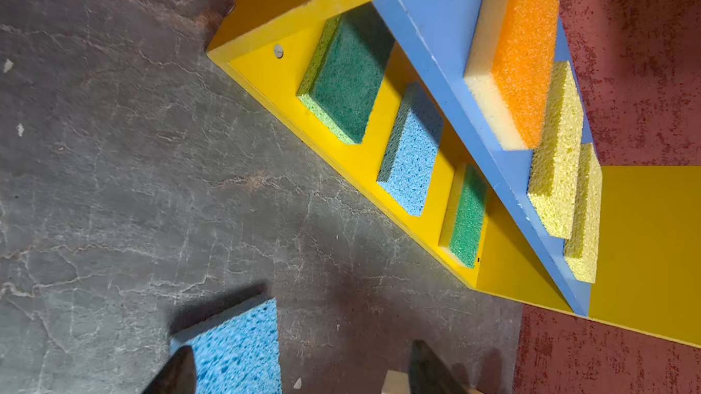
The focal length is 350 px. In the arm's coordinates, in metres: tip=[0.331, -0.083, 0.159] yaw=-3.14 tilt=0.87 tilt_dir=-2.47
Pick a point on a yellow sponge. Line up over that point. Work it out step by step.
Yellow sponge: pixel (581, 244)
Spot straight below the gripper: (123, 262)
Offset right in the image ≈ 0.358 m
Offset up in the image ≈ -0.014 m, ignoring height (the point only appears above the landing spot because of the viewpoint)
Image right, in the arm's axes = (cos(yaw), sin(yaw)) = (cos(-3.14), sin(-3.14)) = (-1.000, -0.002)
Image up, in the arm's axes = (-sin(yaw), cos(yaw)) = (0.002, -1.000)
Move = offset right · image right + offset up · image up = 0.358 · (-1.000, -0.002) + (-0.014) · (0.002, -1.000) = (-0.358, 0.013) m
New position = tip + move = (0.331, -0.083) + (-0.358, 0.013) = (-0.027, -0.070) m
Distance to move = √((-0.358)² + 0.013²) = 0.358 m
Lined up already (within 0.02 m)? 0.358 ≥ 0.02, so no
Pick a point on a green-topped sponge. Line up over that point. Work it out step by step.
Green-topped sponge: pixel (345, 73)
Spot straight below the gripper: (123, 262)
Offset right in the image ≈ 0.160 m
Offset up in the image ≈ 0.128 m
Image right, in the arm's axes = (cos(yaw), sin(yaw)) = (cos(-3.14), sin(-3.14)) = (-1.000, -0.002)
Image up, in the arm's axes = (-sin(yaw), cos(yaw)) = (0.002, -1.000)
Move = offset right · image right + offset up · image up = 0.160 · (-1.000, -0.002) + 0.128 · (0.002, -1.000) = (-0.160, -0.128) m
New position = tip + move = (0.331, -0.083) + (-0.160, -0.128) = (0.171, -0.211) m
Distance to move = √((-0.160)² + (-0.128)²) = 0.205 m
Lined up already (within 0.02 m)? 0.205 ≥ 0.02, so no
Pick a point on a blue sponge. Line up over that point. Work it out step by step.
Blue sponge: pixel (232, 342)
Spot straight below the gripper: (123, 262)
Offset right in the image ≈ 0.065 m
Offset up in the image ≈ -0.057 m
Image right, in the arm's axes = (cos(yaw), sin(yaw)) = (cos(-3.14), sin(-3.14)) = (-1.000, -0.002)
Image up, in the arm's axes = (-sin(yaw), cos(yaw)) = (0.002, -1.000)
Move = offset right · image right + offset up · image up = 0.065 · (-1.000, -0.002) + (-0.057) · (0.002, -1.000) = (-0.065, 0.057) m
New position = tip + move = (0.331, -0.083) + (-0.065, 0.057) = (0.266, -0.026) m
Distance to move = √((-0.065)² + 0.057²) = 0.086 m
Lined up already (within 0.02 m)? 0.086 ≥ 0.02, so no
